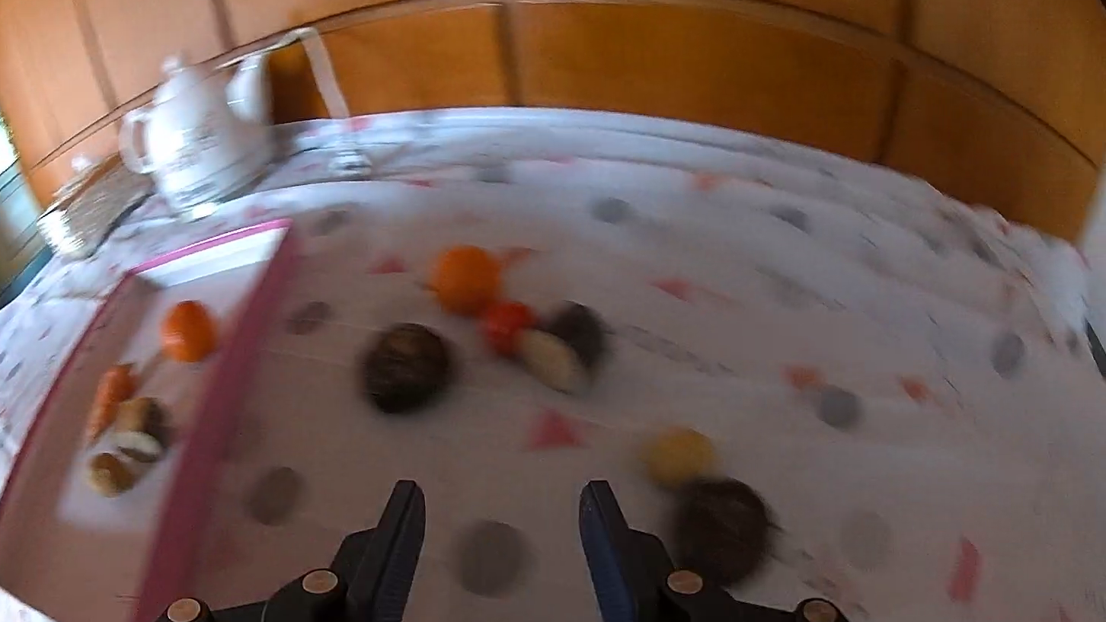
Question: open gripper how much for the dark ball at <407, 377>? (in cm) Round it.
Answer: 5 cm.

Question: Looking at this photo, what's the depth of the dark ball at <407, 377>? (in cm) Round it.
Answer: 21 cm.

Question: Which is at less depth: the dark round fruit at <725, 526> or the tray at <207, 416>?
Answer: The dark round fruit.

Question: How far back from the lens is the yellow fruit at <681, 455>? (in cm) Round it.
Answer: 17 cm.

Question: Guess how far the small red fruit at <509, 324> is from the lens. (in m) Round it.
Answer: 0.23 m.

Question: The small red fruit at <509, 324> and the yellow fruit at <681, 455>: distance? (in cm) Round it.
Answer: 10 cm.

